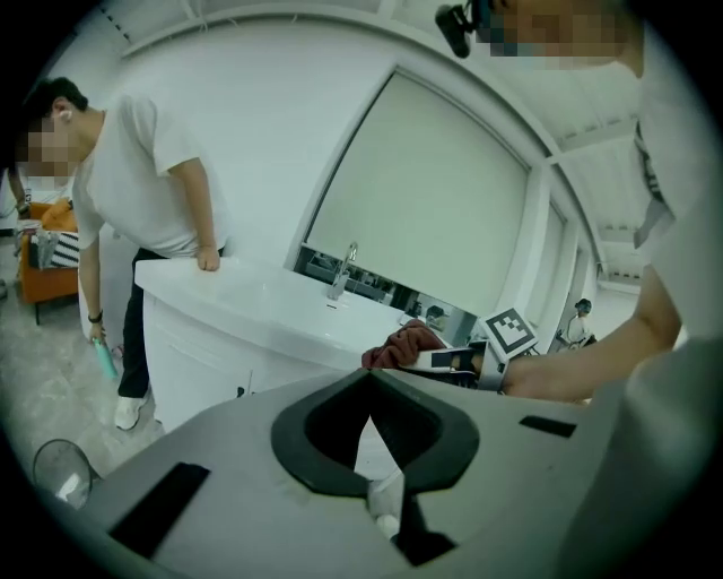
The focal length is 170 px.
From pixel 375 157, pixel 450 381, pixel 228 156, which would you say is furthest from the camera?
pixel 375 157

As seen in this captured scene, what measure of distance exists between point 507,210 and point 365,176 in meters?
1.191

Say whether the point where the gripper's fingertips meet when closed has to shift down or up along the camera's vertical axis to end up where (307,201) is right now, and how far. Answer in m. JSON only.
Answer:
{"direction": "up", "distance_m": 0.446}

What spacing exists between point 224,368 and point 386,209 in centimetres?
98.7

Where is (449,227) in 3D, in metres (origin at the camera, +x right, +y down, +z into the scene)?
(0.542, -0.391, 1.004)

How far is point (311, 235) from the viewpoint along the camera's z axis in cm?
87.1

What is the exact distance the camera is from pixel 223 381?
308 mm

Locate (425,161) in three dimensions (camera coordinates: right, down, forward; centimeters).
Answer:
(38.6, -81.5, 91.1)

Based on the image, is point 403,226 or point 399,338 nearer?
point 399,338

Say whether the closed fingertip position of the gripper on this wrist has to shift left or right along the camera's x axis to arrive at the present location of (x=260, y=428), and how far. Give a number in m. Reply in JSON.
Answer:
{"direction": "left", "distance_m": 0.046}

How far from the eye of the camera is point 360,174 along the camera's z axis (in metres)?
0.867

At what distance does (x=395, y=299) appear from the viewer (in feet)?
4.120

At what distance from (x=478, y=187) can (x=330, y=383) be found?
1.479 m

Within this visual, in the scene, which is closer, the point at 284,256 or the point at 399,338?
the point at 399,338

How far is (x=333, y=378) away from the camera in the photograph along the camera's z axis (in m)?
0.091

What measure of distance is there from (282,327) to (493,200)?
5.097ft

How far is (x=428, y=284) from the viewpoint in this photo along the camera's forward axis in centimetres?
103.4

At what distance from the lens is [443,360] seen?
20.4cm

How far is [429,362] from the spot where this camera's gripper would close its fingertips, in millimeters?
136

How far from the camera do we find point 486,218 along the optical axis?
3.459ft

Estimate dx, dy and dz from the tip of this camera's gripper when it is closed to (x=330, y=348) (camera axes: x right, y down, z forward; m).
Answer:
(-0.073, 0.060, 0.194)

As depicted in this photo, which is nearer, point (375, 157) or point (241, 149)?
point (241, 149)

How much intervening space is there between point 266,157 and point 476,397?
1.016 metres

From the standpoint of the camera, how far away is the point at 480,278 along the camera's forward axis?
111.9cm

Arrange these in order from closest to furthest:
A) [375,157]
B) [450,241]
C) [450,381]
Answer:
[450,381]
[375,157]
[450,241]

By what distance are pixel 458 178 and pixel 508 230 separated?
24.79 inches

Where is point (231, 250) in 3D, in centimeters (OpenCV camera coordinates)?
(-61.0, -17.2, 65.0)
